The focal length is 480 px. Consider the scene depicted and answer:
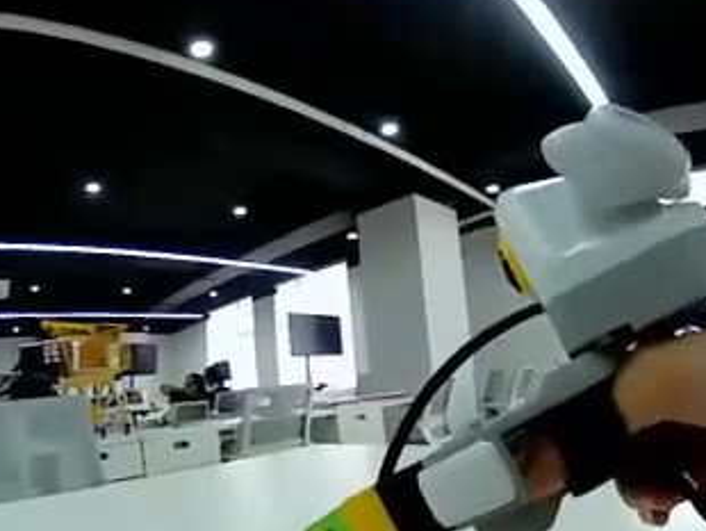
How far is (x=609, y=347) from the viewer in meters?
0.126

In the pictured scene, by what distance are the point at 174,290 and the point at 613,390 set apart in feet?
22.276

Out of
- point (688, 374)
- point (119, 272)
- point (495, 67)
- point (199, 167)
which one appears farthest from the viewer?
point (119, 272)

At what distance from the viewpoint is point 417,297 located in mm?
4208

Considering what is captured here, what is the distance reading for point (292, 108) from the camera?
10.052ft

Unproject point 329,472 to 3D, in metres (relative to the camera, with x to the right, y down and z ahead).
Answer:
(-0.038, 0.275, 0.603)

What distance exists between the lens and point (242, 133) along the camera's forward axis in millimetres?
3622

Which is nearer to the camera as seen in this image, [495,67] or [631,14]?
[631,14]

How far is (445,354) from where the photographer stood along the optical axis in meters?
4.136

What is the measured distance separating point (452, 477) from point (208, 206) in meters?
4.865

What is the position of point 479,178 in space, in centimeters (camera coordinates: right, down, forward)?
(121.2, -89.2, 462.0)

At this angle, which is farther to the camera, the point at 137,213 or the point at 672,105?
the point at 137,213

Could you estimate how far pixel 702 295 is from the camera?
4.62 inches

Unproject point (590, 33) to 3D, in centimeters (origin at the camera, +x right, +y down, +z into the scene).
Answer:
(138.3, -158.0, 254.3)

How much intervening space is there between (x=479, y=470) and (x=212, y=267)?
20.199ft

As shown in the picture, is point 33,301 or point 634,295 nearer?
point 634,295

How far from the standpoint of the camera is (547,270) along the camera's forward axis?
139 millimetres

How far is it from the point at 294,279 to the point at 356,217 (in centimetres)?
141.9

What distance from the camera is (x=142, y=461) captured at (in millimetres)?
1845

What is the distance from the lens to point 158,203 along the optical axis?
14.597 ft

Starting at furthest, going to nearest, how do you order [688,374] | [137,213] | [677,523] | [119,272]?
[119,272] > [137,213] > [677,523] > [688,374]

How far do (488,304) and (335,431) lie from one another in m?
3.083

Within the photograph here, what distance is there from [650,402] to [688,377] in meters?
0.014
